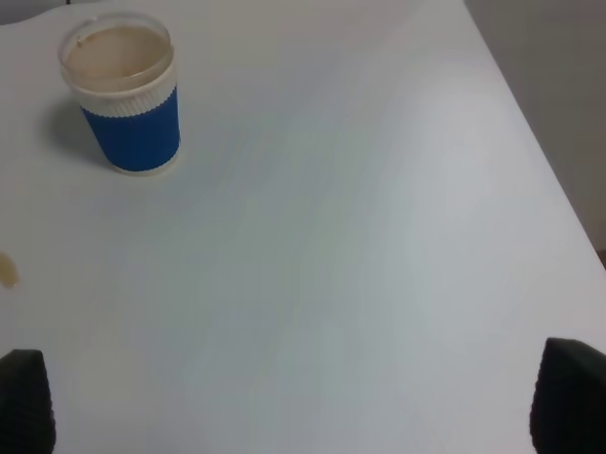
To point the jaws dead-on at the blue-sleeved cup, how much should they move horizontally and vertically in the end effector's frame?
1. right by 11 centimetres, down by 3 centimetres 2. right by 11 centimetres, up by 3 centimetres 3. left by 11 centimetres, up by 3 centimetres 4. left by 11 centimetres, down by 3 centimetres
3
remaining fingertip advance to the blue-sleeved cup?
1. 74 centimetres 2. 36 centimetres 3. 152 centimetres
2
